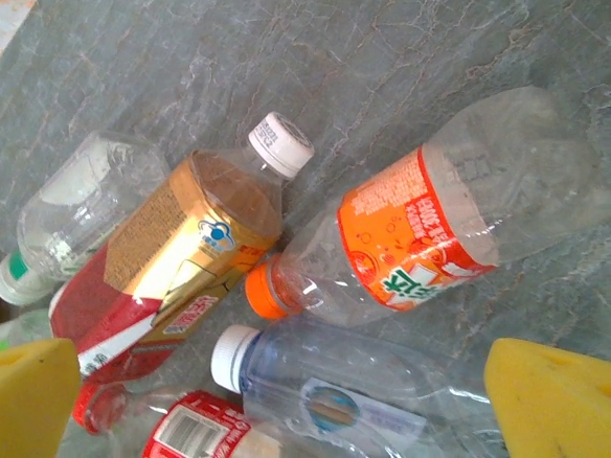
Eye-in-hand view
Prompt: As the wrist camera sees it, which direction, left or right, takes the gripper away from contact with the bottle at (504, 181)?
Response: left

Prompt: In a left-right mirrored copy of the photo, which side of the bottle at (504, 181) is the white cap at (287, 150) on, right or left?
Response: right

